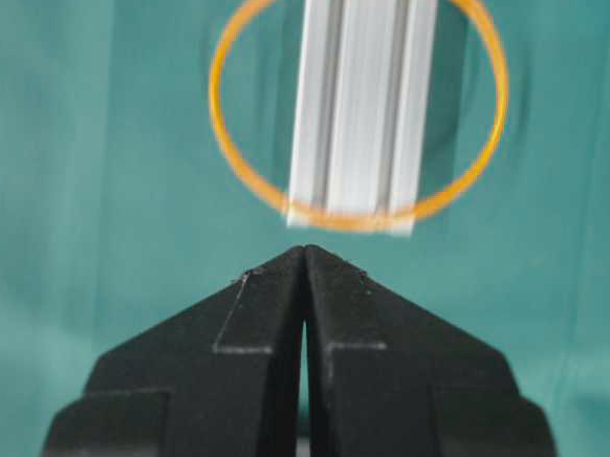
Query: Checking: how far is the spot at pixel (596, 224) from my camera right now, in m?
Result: 0.351m.
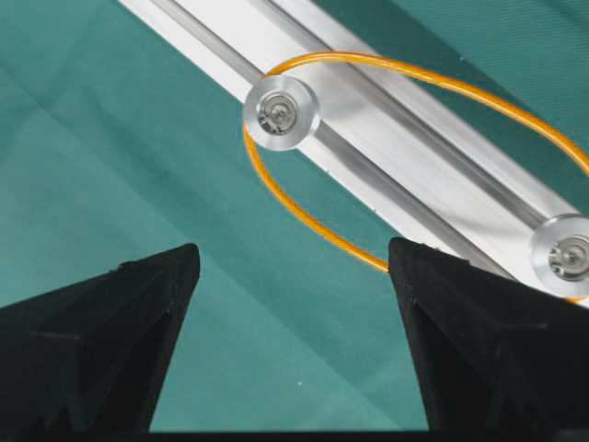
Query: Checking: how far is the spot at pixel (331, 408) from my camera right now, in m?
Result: 0.345m.
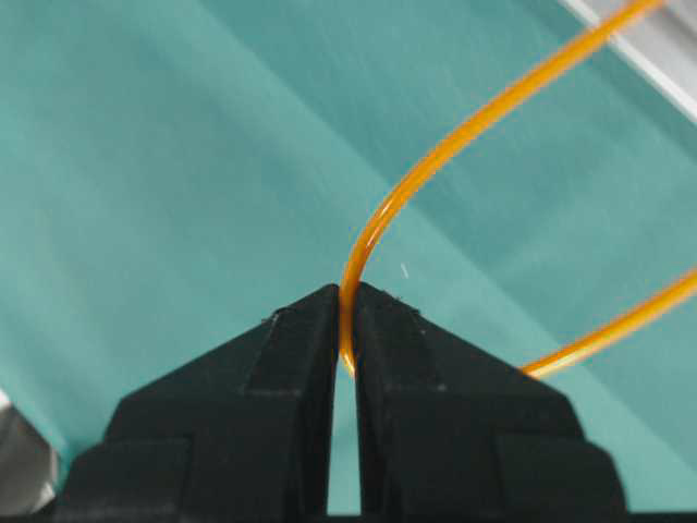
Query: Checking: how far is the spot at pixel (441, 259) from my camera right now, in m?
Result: 0.287m.
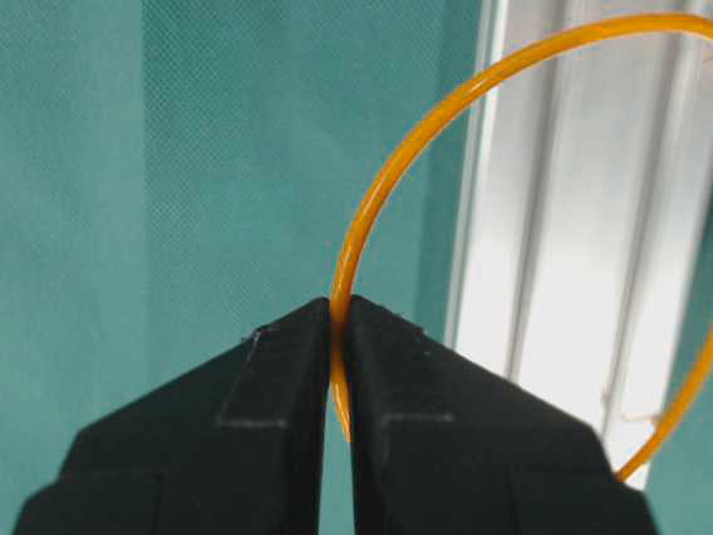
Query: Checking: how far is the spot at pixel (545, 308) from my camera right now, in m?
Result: 0.226m.
